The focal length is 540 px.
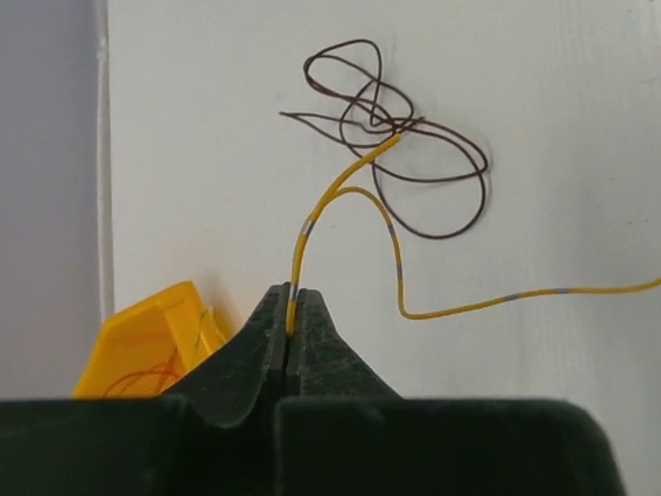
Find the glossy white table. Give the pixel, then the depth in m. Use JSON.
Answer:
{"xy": [593, 29], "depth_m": 0.220}

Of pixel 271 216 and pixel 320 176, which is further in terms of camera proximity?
pixel 271 216

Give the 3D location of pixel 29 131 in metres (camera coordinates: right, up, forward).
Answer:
(-0.317, 0.122, 0.549)

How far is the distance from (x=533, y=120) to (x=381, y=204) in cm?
9.3

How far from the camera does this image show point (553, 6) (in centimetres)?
23.1

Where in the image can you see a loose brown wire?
(429, 185)

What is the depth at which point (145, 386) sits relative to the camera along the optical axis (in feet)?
1.476

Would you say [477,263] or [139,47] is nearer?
[477,263]

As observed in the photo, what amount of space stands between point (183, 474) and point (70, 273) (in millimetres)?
606

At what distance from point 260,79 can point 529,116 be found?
0.204 meters

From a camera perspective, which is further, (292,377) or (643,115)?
(643,115)

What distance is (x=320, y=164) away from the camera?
1.108 ft

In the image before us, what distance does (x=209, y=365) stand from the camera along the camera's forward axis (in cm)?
8.6

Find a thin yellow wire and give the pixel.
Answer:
(538,294)

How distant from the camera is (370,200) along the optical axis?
1.014 feet

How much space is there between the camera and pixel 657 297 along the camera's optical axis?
0.685 feet

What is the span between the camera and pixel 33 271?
1.811 ft

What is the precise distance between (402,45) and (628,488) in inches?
9.20

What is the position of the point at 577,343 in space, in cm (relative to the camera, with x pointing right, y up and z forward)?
(10.6, -4.1, 23.1)

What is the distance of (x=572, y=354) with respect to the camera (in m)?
0.233
